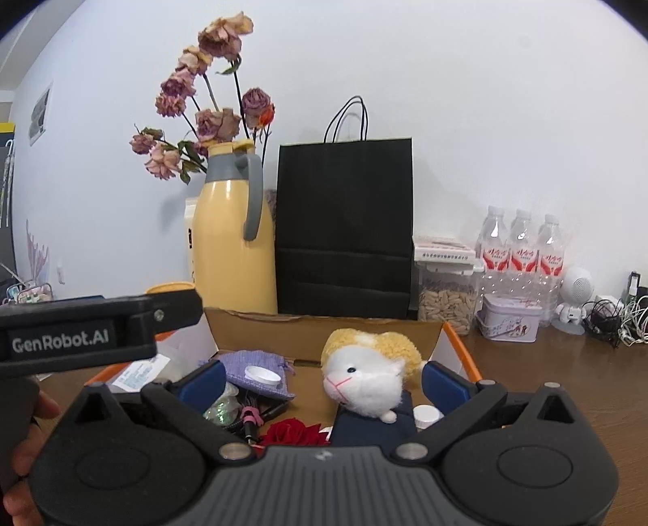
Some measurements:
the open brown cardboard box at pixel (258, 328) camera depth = 0.390m
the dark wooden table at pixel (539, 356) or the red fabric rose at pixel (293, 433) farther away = the dark wooden table
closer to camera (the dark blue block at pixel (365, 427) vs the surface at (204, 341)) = the dark blue block at pixel (365, 427)
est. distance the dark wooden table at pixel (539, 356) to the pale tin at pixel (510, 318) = 0.084m
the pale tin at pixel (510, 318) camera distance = 0.434m
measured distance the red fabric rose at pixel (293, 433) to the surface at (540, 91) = 0.738m
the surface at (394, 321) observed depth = 0.357m
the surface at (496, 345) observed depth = 0.434m
